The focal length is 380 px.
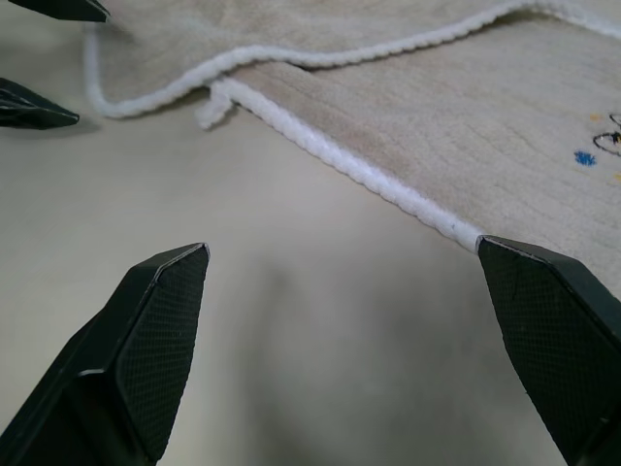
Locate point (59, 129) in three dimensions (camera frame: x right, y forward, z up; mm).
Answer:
(-129, 199, 54)

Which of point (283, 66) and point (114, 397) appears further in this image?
point (283, 66)

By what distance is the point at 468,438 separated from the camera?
0.334 feet

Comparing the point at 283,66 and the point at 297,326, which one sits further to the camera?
the point at 283,66

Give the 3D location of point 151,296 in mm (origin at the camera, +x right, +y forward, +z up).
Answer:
(-27, 67, -11)

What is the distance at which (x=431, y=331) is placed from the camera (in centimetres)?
12.5

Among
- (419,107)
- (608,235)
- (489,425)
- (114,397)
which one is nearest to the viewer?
(114,397)

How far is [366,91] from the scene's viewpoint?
21.8cm

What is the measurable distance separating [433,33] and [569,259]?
0.236 meters

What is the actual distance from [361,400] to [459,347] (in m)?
0.035

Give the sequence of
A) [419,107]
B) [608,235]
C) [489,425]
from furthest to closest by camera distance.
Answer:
[419,107]
[608,235]
[489,425]

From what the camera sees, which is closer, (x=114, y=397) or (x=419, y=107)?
(x=114, y=397)

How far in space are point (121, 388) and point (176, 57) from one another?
236 millimetres

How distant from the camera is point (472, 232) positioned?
0.151 metres

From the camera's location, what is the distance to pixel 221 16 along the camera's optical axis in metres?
0.285

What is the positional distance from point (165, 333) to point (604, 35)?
33.9 centimetres

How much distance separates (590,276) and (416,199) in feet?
0.319

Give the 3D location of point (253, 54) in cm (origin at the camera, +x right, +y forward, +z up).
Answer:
(-3.2, 23.2, 10.9)

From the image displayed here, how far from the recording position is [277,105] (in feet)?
0.683

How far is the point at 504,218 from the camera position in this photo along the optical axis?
156mm

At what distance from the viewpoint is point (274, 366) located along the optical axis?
0.393 ft

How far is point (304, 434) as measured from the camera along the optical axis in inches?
4.25
